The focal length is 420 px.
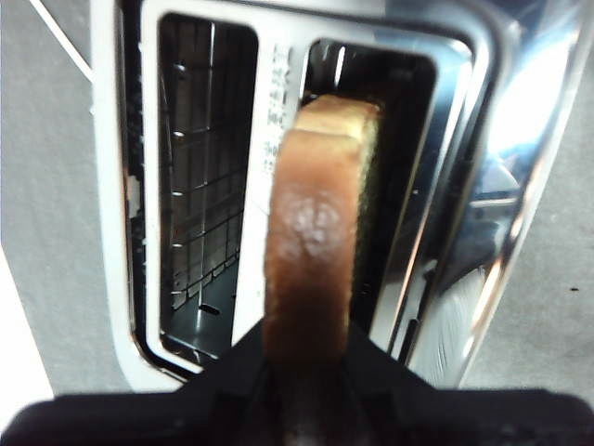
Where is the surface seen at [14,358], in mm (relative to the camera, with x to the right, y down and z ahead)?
(-397, 185, 579)

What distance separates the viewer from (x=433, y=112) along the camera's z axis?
0.363ft

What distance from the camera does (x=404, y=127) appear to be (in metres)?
0.126

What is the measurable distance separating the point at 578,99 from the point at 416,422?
0.824 feet

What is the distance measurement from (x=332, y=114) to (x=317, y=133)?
0.027 metres

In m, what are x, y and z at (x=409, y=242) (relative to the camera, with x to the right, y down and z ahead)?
(0.032, 0.006, 0.126)

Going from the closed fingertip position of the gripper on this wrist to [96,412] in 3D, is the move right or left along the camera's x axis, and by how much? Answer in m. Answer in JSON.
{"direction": "left", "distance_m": 0.027}

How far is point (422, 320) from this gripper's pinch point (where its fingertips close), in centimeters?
3.8

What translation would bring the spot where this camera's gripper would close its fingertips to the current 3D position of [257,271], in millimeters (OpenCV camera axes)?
(-17, -9, 23)

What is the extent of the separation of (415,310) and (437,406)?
0.063 m

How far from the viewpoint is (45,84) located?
0.410 m

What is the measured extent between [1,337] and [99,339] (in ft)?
0.456

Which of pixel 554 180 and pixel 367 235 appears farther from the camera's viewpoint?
pixel 554 180

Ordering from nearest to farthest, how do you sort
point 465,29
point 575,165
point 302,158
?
point 302,158 < point 465,29 < point 575,165

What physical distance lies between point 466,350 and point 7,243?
0.603 metres

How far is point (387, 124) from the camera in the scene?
125mm

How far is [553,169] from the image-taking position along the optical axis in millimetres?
269

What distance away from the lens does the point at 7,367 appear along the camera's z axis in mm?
570

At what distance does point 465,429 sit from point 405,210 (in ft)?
0.227

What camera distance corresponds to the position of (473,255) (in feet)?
0.393

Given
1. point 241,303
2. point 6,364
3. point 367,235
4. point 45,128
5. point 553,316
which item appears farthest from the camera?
point 6,364

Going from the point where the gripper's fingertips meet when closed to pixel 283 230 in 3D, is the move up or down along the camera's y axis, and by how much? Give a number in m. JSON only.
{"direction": "up", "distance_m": 0.025}

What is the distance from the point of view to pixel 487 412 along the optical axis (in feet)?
0.188

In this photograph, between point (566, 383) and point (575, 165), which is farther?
point (566, 383)

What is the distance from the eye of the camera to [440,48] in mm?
106

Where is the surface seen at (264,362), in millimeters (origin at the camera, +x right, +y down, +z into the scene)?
(-8, 29, 89)
